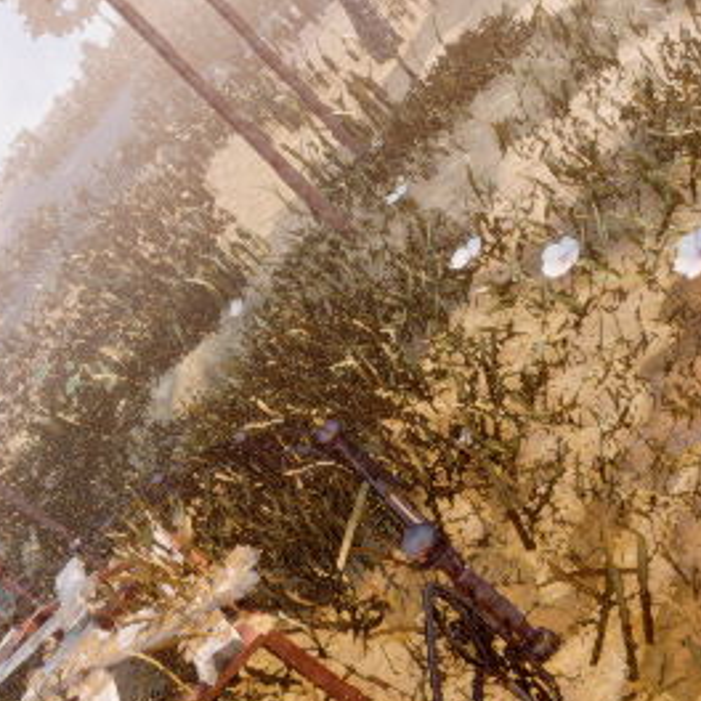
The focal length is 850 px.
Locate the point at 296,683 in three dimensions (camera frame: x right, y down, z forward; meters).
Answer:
(-0.30, 1.86, 4.49)

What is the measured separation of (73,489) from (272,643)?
12.4m

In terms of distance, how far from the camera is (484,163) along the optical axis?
8.39m

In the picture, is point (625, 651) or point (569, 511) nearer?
point (625, 651)

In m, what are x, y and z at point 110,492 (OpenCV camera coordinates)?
(-4.02, 2.48, 14.27)

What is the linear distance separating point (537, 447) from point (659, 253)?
3.83 feet

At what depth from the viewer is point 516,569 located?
3950 millimetres

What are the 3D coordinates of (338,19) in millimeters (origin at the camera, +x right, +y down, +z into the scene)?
(-282, -10019, 28659)

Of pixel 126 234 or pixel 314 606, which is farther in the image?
pixel 126 234

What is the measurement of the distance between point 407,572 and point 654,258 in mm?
2249

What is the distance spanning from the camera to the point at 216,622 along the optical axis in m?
4.01

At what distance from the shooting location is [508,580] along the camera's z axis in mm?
3932

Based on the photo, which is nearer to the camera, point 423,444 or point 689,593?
point 689,593

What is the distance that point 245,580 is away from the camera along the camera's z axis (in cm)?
416

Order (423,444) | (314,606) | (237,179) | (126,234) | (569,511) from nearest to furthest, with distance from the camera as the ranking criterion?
(569,511), (314,606), (423,444), (237,179), (126,234)

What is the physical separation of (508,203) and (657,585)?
180 inches

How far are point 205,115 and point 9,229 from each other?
30.1 m

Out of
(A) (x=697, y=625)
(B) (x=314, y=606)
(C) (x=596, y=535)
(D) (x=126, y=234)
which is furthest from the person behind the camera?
(D) (x=126, y=234)

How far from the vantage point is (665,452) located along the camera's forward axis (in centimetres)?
356

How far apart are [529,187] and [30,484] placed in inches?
545

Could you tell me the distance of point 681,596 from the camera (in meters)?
2.95

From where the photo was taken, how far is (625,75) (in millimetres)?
7538

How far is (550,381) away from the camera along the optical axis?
16.1 feet
